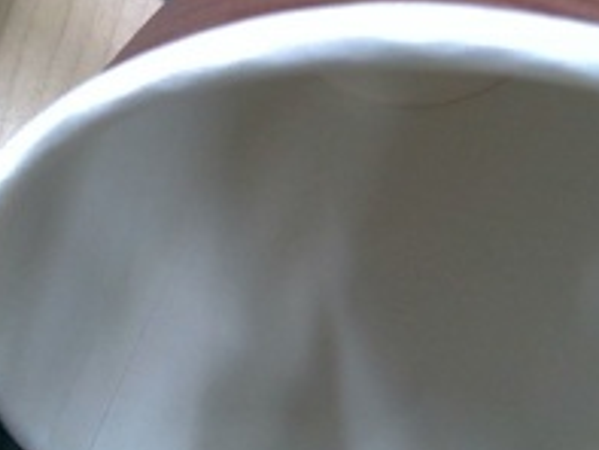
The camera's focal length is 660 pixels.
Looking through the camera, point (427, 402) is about 10 cm away.
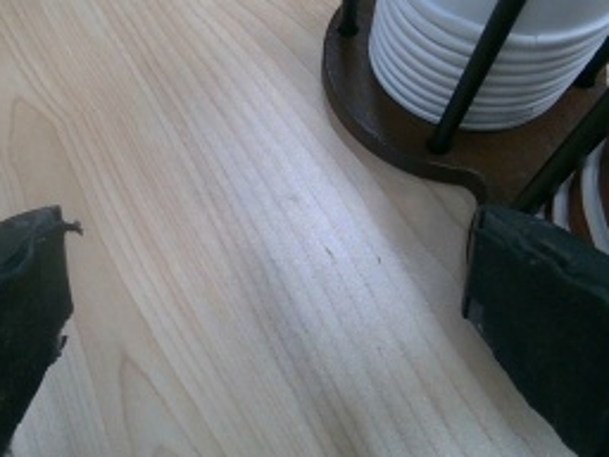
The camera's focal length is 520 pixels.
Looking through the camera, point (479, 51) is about 15 cm away.
